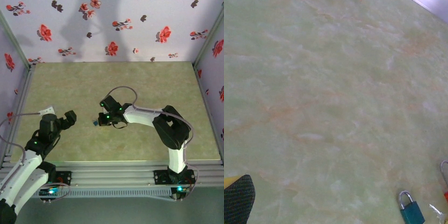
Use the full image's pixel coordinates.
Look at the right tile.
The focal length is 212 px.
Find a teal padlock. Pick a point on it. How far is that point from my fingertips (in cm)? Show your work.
Where the fingertips would meet: pixel (355, 174), depth ≈ 9.5 cm
Teal padlock: pixel (412, 215), depth ≈ 24.8 cm
Forward = object depth - fingertip depth = 24.8 - 9.5 = 15.3 cm
Right of the fingertips ≈ 6.9 cm
Down from the fingertips ≈ 9.7 cm
Straight-line distance = √(forward² + right² + down²) = √(15.3² + 6.9² + 9.7²) = 19.4 cm
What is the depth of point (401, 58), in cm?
39.3
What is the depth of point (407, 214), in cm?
24.7
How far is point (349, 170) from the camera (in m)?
0.248
